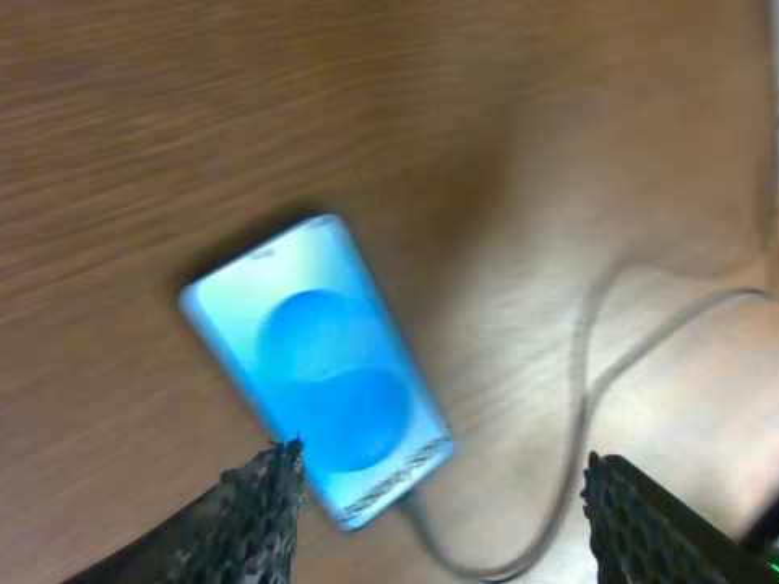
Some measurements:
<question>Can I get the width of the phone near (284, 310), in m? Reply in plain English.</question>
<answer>Close to 0.077 m.</answer>
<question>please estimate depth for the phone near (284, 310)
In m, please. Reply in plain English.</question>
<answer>Depth: 0.237 m.</answer>
